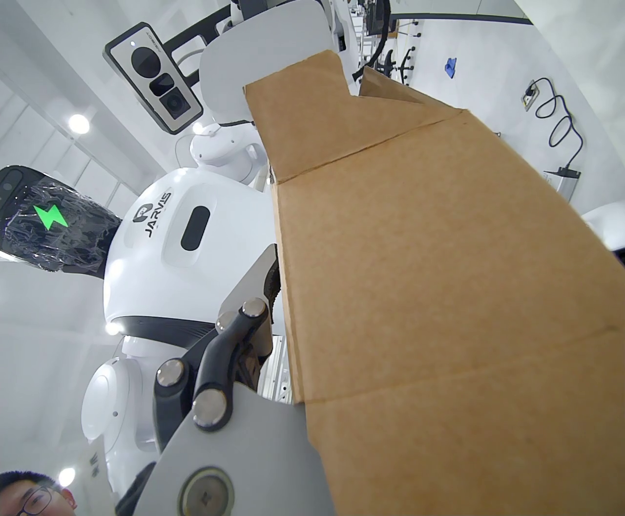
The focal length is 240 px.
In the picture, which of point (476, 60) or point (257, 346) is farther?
point (476, 60)

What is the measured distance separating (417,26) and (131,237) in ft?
15.201

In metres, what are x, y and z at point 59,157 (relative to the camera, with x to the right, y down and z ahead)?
(-3.388, -1.318, 3.102)

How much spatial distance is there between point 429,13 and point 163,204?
917 mm

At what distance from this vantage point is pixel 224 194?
36.6 cm

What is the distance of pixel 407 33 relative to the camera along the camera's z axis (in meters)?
3.258

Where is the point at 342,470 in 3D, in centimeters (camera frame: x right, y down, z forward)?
(0.8, 4.5, 4.6)

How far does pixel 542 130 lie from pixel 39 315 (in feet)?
18.721

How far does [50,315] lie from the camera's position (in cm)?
332.5

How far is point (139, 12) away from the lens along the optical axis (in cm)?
352.4

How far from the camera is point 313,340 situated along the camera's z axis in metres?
0.060

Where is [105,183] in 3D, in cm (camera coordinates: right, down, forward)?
(-308.7, -105.8, 359.7)

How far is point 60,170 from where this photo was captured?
10.277 ft

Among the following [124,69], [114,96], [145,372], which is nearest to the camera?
[124,69]

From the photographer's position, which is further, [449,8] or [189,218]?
[449,8]

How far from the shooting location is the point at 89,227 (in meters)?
0.409

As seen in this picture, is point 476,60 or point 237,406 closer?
point 237,406

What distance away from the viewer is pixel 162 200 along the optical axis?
33.0 centimetres

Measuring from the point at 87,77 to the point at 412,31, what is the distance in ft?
15.405

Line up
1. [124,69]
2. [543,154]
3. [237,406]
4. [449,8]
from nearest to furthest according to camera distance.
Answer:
[237,406], [124,69], [449,8], [543,154]

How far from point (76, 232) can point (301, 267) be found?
1.666 ft

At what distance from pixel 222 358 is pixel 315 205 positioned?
0.191ft

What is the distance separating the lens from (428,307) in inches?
2.45
